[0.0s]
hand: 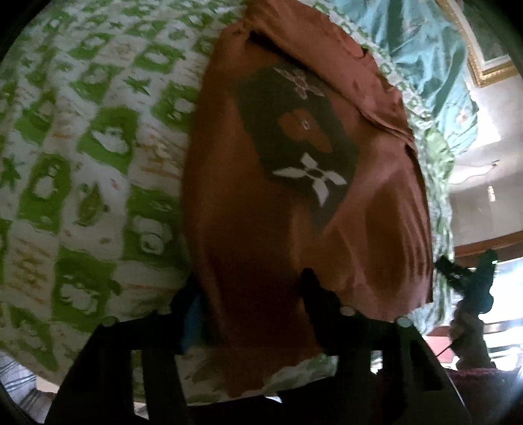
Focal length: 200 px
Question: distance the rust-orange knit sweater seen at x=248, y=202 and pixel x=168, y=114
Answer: about 89 mm

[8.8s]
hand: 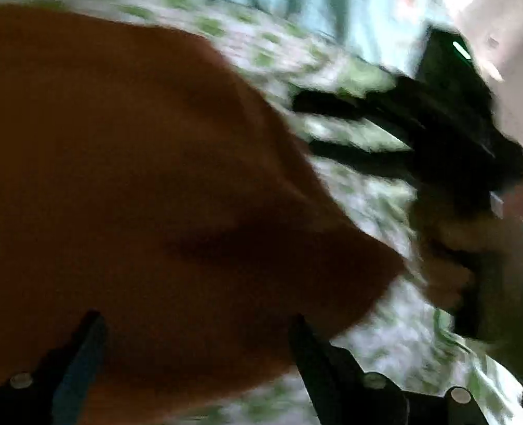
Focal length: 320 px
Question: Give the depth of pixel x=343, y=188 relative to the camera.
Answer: about 337 mm

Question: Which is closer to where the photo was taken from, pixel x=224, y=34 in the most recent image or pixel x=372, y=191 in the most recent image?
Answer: pixel x=224, y=34 in the most recent image

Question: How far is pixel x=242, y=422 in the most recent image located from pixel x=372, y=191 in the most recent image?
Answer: about 296 mm

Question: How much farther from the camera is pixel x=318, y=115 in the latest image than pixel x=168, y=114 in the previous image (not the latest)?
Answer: 55 mm

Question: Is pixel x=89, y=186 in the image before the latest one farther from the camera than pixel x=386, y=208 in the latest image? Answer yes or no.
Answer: no

